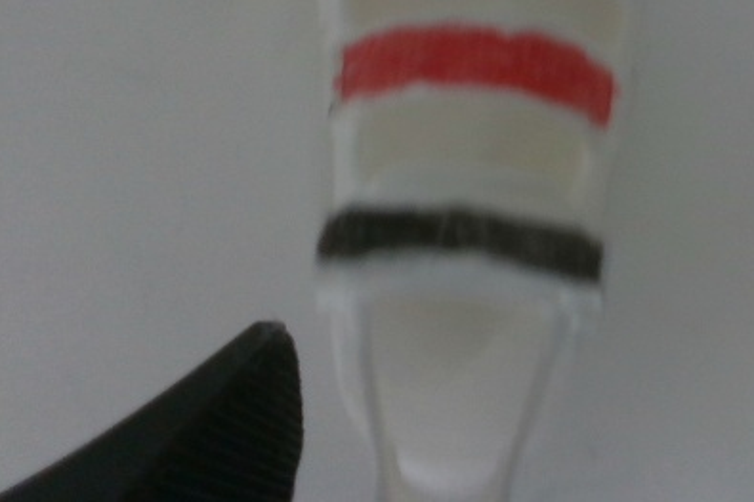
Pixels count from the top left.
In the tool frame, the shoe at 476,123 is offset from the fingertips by 1.1 centimetres to the left, 3.5 centimetres up and 1.2 centimetres forward.
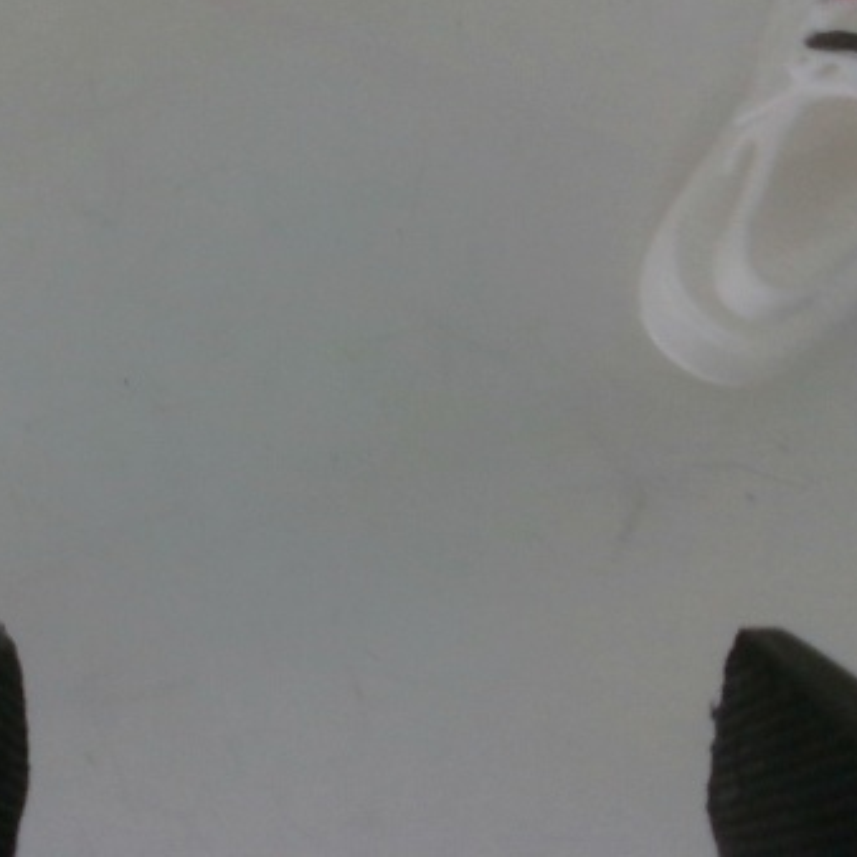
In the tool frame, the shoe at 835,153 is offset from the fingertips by 9.7 centimetres to the right, 4.0 centimetres up and 13.0 centimetres forward.
